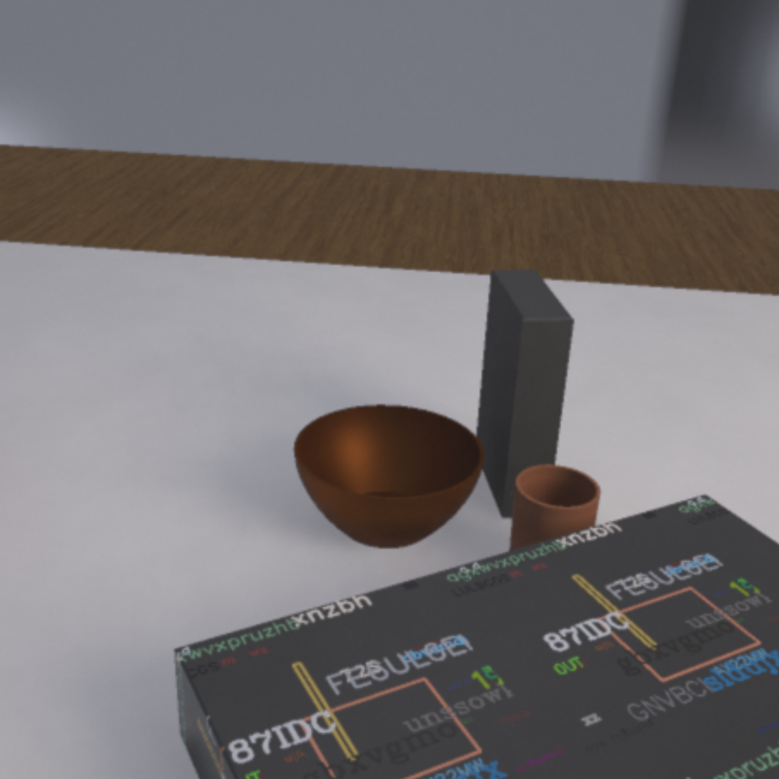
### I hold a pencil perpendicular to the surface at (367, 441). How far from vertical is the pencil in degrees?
Approximately 65 deg

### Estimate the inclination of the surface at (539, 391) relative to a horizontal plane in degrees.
Approximately 90 deg

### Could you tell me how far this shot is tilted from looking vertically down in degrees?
Approximately 64 deg

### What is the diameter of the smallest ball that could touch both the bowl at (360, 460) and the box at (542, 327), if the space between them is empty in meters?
Approximately 0.01m

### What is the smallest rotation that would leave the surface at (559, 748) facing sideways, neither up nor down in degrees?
Approximately 90 deg

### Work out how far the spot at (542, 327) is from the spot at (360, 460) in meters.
Approximately 0.11m

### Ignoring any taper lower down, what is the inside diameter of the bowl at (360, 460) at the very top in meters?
Approximately 0.08m

